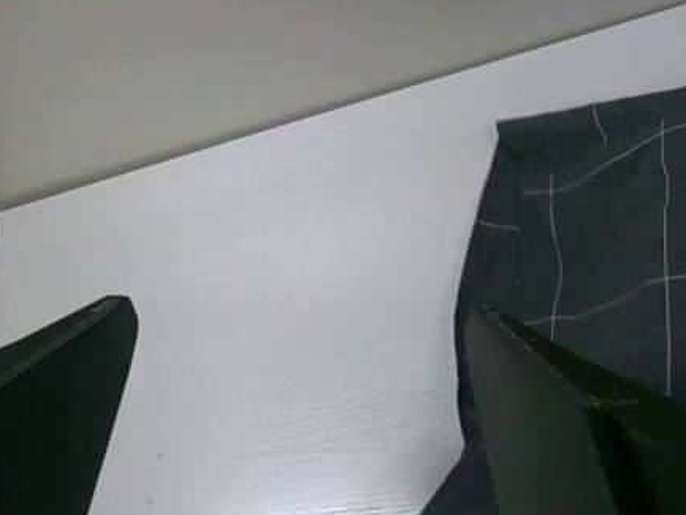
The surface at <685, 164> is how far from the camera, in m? Depth: 0.341 metres.
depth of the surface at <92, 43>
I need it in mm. It's 414 millimetres away.
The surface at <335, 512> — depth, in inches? Approximately 16.2 inches.
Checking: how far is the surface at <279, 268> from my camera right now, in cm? The depth is 48.6 centimetres.
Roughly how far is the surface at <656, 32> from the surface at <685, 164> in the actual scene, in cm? About 18.7 centimetres.
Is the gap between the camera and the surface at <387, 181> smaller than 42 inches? Yes
